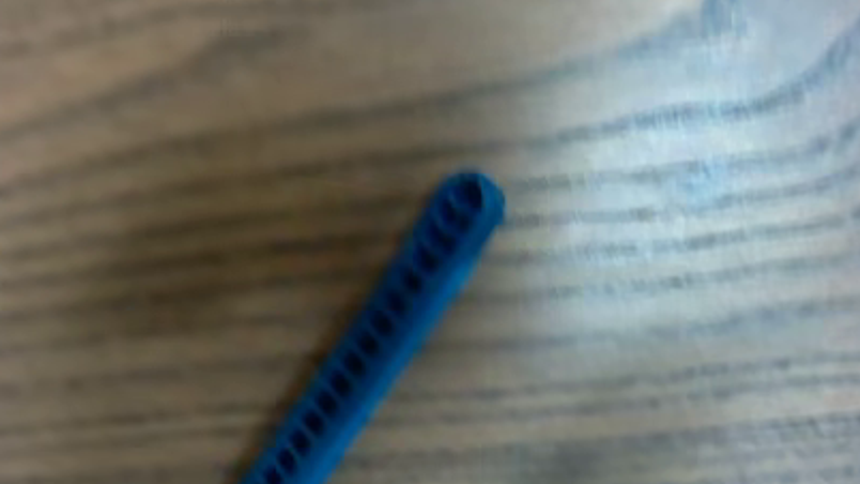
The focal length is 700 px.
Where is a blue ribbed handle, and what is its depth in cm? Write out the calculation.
Position in the image: (439, 253)
Endpoints: (300, 400), (353, 436)
Size in the image = sqrt((353 - 300)^2 + (436 - 400)^2) = 64 px
True size ≈ 1.2 cm
Depth = focal length * true size / size in the image = 700 * 1.2 / 64 = 13.1 cm
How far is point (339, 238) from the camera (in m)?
0.132
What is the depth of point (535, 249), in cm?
12.7
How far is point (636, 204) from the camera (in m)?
0.125
